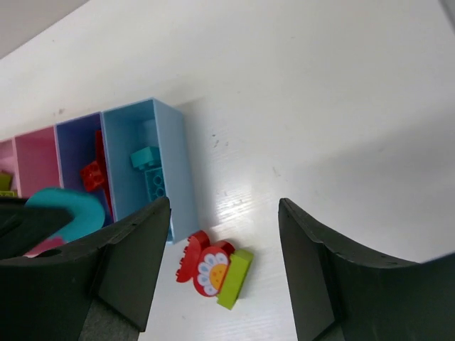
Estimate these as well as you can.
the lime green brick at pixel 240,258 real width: 2 centimetres
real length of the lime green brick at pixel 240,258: 7 centimetres
